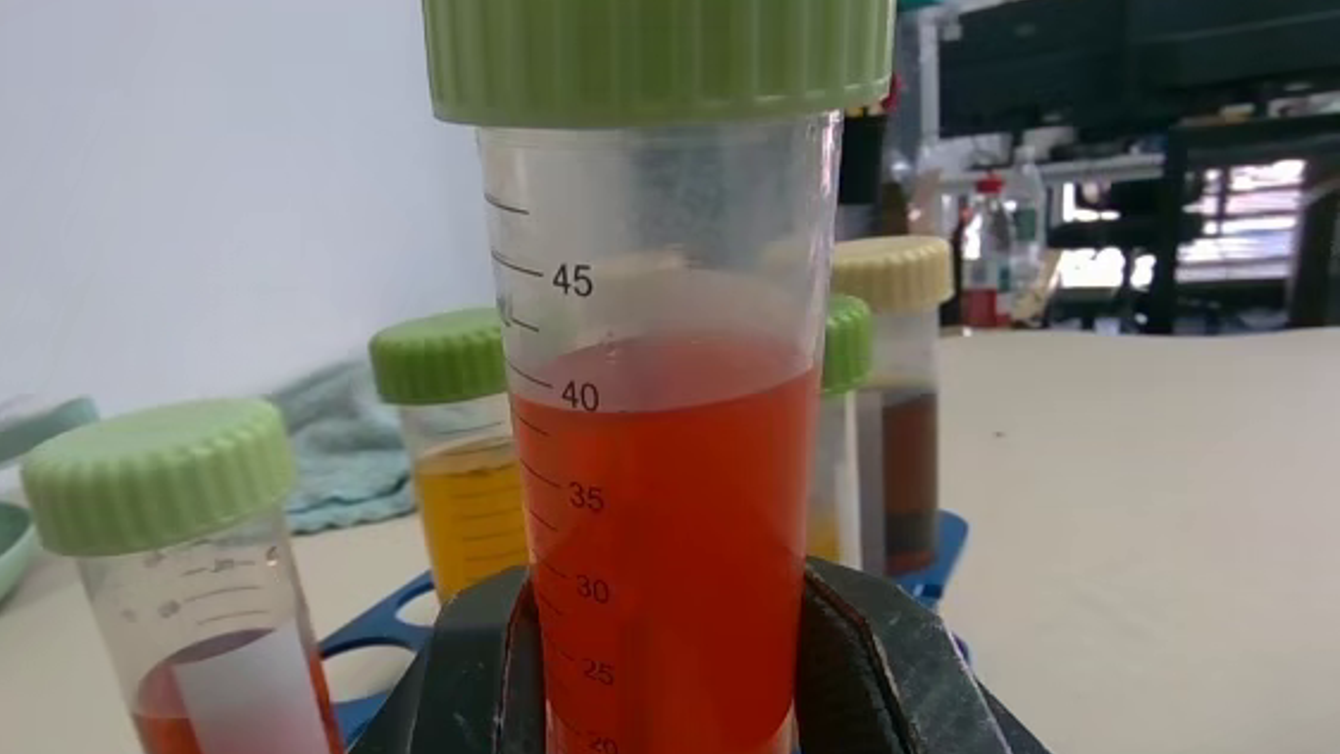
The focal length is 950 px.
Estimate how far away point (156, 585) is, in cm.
12.3
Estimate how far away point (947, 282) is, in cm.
20.5
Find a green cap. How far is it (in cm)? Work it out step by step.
Pixel: (156, 478)
Endpoints: (32, 509), (286, 445)
Apparent size = √((286 - 32)² + (509 - 445)²) = 262 px
True size ≈ 3.4 cm
Distance from the camera = focal length × true size / apparent size = 950 × 3.4 / 262 = 12.3 cm
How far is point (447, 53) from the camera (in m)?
0.065
